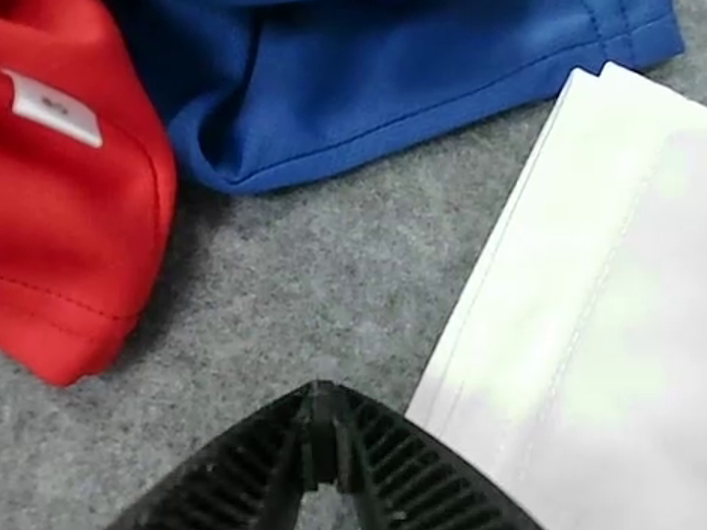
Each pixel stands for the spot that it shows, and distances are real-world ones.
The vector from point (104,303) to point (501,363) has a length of 84 mm.
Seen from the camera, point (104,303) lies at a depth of 139 mm.
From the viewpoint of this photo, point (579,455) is 144 mm away.
